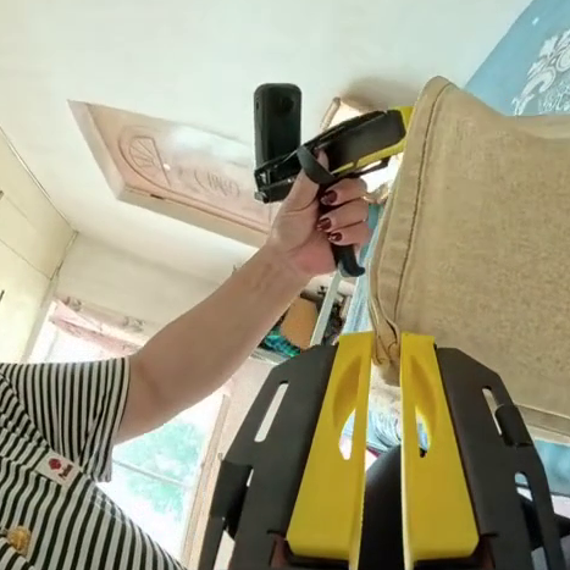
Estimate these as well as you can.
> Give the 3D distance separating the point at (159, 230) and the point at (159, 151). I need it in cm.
95.9
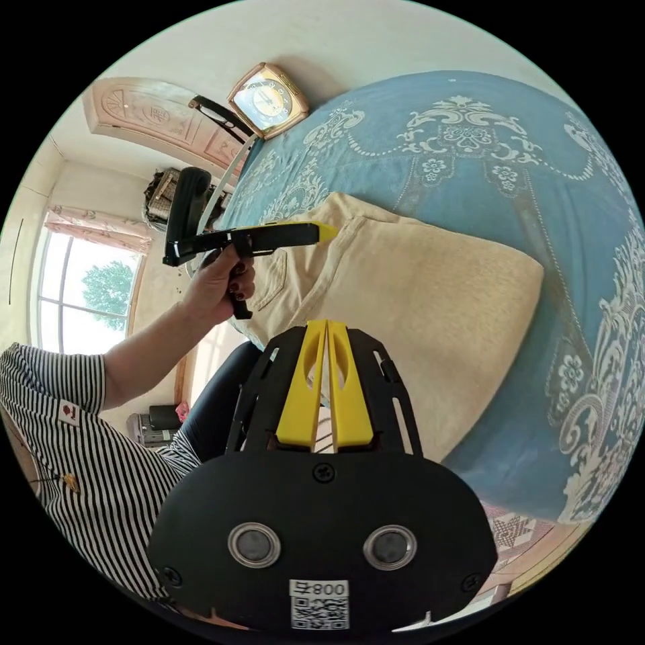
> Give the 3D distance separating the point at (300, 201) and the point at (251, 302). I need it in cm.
25.2
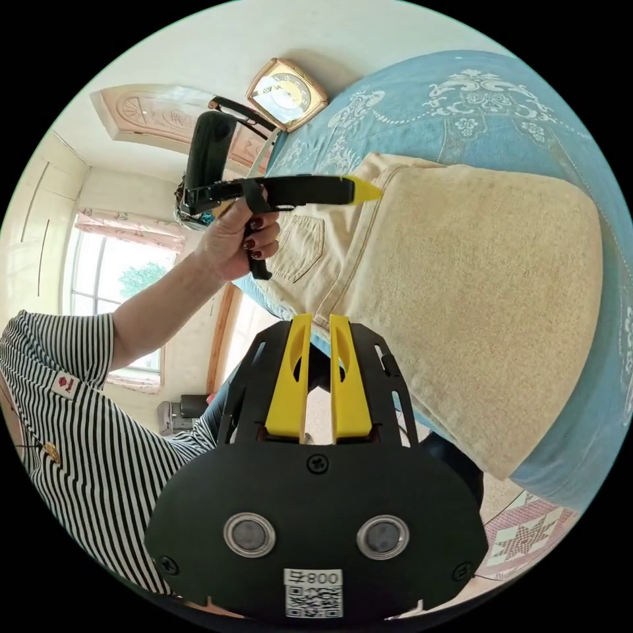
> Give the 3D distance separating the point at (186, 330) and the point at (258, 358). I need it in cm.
326.2
